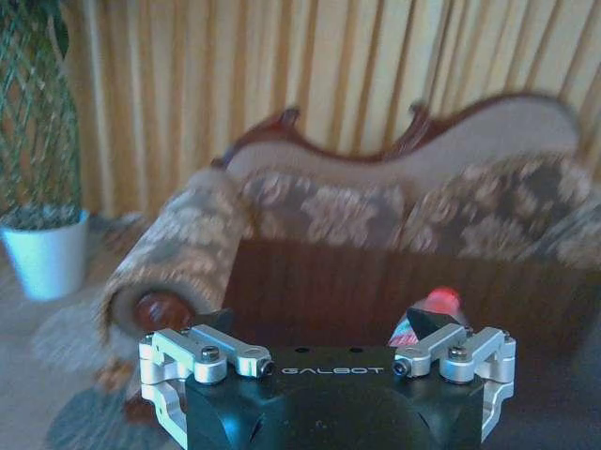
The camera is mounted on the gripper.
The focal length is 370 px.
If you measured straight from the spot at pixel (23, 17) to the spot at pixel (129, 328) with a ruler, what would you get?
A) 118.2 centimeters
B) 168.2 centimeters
A)

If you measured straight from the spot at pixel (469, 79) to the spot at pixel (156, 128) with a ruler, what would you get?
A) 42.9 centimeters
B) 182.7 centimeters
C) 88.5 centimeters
B)

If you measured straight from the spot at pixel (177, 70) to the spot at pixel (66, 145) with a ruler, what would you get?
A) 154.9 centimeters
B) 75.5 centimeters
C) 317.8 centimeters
B)

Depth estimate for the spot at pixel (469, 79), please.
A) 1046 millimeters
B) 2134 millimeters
B)

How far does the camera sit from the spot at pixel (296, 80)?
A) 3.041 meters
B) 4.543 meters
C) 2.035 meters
C)

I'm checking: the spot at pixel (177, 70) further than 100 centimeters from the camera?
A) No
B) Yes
B)

